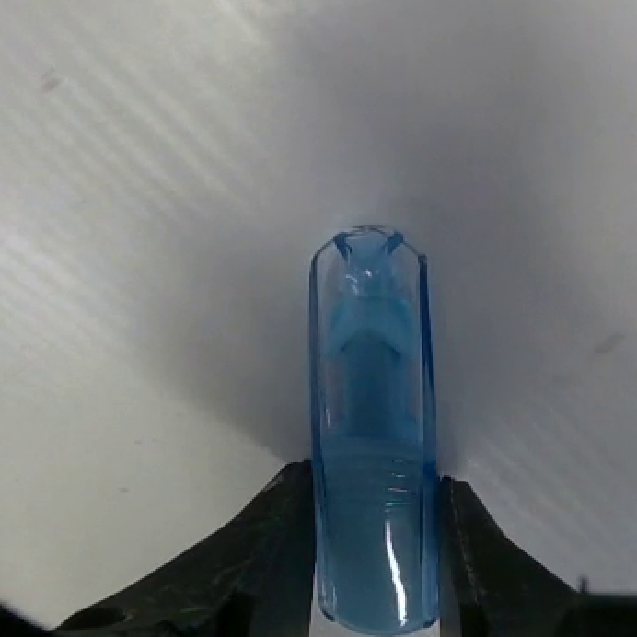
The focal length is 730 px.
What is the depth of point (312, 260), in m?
0.136
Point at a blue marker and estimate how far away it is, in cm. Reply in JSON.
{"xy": [370, 383], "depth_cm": 14.0}
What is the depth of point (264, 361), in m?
0.144
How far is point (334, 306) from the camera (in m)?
0.136
